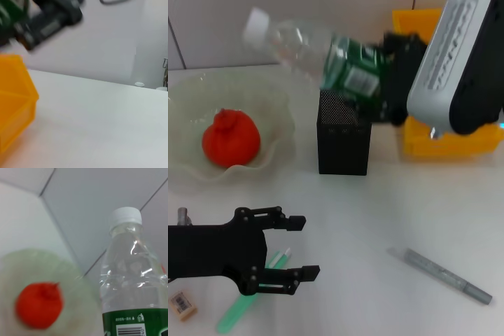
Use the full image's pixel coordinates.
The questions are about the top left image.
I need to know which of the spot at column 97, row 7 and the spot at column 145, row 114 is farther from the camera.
the spot at column 97, row 7
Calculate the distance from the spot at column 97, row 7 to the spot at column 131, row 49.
13.1 centimeters
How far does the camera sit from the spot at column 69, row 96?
65.3 centimeters
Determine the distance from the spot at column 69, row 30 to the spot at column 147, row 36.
184.9 centimeters
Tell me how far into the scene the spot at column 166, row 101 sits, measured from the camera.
69.1 centimeters
